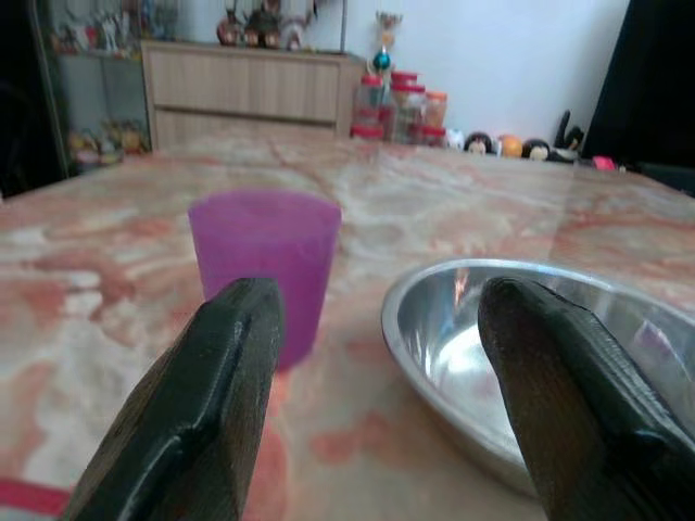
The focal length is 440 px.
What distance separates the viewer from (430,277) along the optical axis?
0.26m

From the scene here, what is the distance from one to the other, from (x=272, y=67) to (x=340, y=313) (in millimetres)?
1104

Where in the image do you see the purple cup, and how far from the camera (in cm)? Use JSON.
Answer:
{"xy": [263, 266], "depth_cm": 20.1}

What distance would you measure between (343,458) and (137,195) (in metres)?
0.42

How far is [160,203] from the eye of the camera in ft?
1.57

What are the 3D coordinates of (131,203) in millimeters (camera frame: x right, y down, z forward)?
(-237, -63, 471)

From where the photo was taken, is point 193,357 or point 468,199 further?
point 468,199

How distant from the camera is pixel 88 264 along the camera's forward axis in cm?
33.5

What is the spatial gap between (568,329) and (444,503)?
0.446 feet

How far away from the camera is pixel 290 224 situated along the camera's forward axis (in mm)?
225

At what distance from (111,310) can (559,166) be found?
86.8 centimetres

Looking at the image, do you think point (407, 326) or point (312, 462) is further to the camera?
point (407, 326)

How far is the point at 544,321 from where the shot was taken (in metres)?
0.08

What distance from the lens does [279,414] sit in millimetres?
214

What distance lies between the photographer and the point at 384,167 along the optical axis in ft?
2.42

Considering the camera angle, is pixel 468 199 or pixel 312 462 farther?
pixel 468 199

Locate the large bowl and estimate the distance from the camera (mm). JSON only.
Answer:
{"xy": [462, 364], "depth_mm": 253}

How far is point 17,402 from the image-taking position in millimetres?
206

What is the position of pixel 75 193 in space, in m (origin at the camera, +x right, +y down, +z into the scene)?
(-0.306, -0.076, 0.483)
